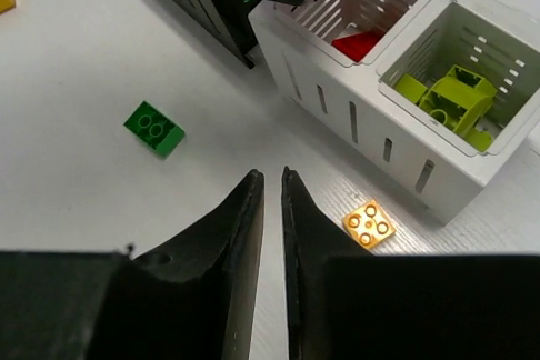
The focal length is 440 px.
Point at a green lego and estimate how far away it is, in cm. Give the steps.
Location: (159, 131)
Edges: (134, 111), (175, 146)
Size in the image = sqrt((175 - 134)^2 + (146 - 111)^2) = 54 px
Real size: about 5.3 cm
Depth = focal length * real size / size in the image = 440 * 5.3 / 54 = 43.2 cm
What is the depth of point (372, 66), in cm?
27.1
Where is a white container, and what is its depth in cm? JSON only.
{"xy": [438, 22], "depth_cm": 28.4}
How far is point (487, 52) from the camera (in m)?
0.290
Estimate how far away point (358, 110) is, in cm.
28.9
